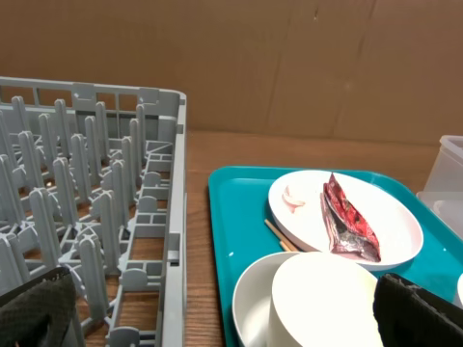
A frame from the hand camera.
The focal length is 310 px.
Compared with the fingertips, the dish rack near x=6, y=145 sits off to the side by 28.2 centimetres to the left.
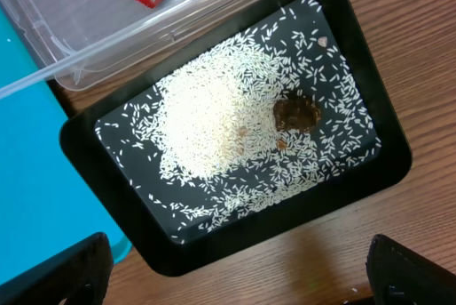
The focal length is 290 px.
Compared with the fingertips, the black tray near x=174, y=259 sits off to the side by 7.1 centimetres to the left.
